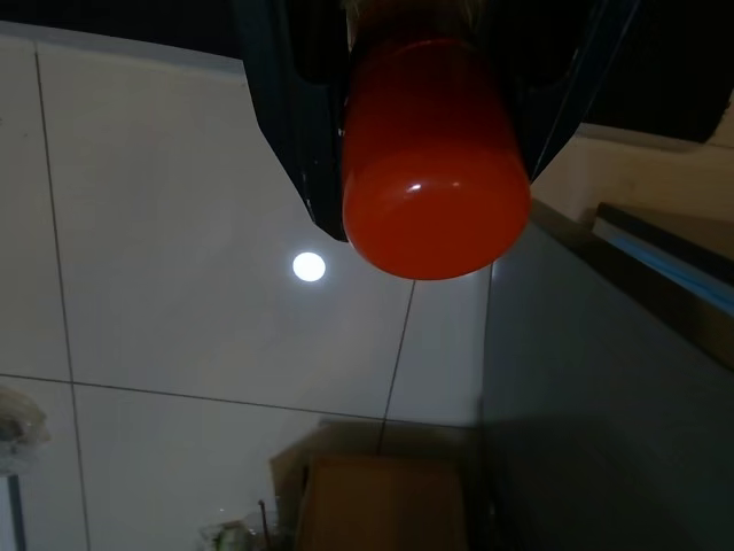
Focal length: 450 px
Operator: Give your best guess for how wide the red-orange round-ended container is. Tell me briefly.
Robot: From the image, the width of the red-orange round-ended container is estimated at 2.5 cm.
Operator: Guess the length of the red-orange round-ended container. Tell me briefly.
Robot: Lengthwise, the red-orange round-ended container comes in at around 3.7 cm.
